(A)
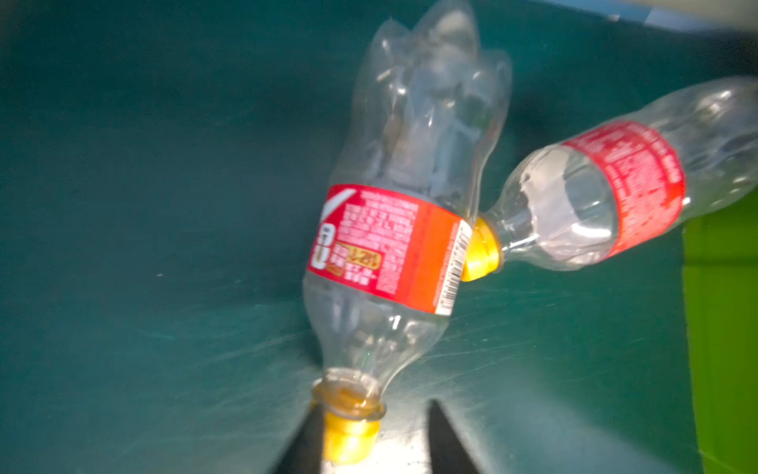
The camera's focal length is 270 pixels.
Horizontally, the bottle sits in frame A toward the right.
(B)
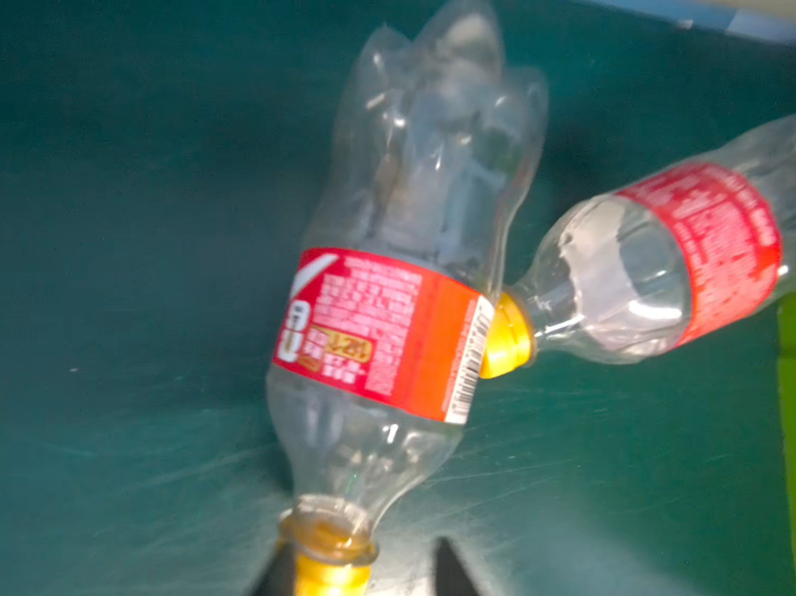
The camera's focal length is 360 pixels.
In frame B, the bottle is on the right.
